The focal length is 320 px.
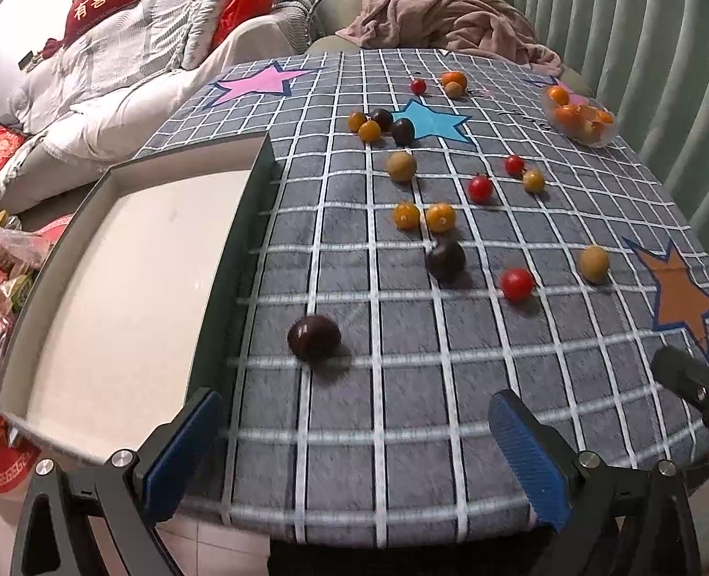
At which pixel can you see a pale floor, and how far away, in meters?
(134,276), 0.216 meters

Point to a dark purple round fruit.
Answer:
(314, 337)

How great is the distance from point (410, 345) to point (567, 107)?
0.388 m

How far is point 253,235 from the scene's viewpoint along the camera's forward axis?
0.775 feet

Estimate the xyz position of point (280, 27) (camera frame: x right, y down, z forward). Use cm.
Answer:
(-22.8, -81.2, 73.2)

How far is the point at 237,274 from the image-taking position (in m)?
0.206

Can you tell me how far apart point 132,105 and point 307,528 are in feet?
4.633

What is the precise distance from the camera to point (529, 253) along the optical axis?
21.5 centimetres

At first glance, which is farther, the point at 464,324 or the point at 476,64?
the point at 476,64

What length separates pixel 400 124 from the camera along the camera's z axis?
0.290m

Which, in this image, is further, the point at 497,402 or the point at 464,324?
the point at 464,324

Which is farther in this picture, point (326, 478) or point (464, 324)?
point (464, 324)

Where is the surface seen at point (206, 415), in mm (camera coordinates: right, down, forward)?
(-50, 42, 93)

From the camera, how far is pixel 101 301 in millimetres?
203

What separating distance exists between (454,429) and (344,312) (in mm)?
93

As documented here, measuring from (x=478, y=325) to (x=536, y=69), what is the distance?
103.7cm

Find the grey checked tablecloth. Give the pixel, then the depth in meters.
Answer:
(404, 437), 0.149 meters

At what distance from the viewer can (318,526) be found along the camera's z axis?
4.81 inches

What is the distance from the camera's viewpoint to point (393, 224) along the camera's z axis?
0.235 metres

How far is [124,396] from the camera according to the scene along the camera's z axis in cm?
16.0
